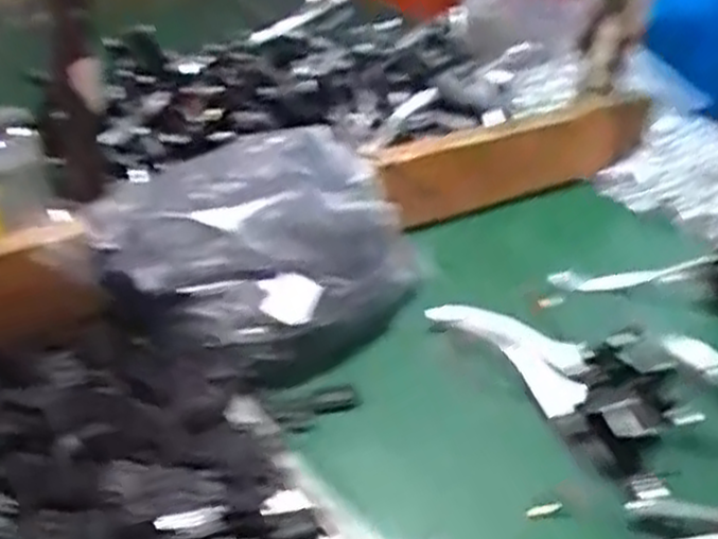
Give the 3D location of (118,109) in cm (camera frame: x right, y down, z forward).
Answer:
(-31.6, -20.8, 112.5)

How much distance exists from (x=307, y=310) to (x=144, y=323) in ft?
0.429

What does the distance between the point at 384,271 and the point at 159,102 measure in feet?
1.702

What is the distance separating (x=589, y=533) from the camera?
0.590 m

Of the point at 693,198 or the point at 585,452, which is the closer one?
the point at 585,452

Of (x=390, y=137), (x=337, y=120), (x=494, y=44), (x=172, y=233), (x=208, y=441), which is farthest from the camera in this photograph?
(x=494, y=44)

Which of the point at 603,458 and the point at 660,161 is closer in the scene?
the point at 603,458

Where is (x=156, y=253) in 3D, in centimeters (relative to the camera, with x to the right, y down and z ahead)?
(-16.2, -1.3, 67.7)

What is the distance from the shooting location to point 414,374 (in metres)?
0.710

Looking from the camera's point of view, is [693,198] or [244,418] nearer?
[244,418]

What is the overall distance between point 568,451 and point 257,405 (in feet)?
0.784

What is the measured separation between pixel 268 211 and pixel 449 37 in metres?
0.565

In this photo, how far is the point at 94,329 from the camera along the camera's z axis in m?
0.682

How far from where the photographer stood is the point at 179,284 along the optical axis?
671 mm

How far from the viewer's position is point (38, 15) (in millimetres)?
1583

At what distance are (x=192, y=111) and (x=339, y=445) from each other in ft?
1.924

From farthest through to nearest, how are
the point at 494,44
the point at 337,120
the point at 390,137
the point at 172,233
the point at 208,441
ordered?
the point at 494,44 > the point at 337,120 > the point at 390,137 > the point at 172,233 > the point at 208,441

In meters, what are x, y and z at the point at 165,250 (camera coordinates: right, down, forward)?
(-0.154, -0.015, 0.676)

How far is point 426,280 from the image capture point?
0.817 m

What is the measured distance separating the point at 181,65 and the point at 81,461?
2.450 feet

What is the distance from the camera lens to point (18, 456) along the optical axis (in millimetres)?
567

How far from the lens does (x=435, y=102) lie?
1066 mm

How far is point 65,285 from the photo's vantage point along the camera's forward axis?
0.672m
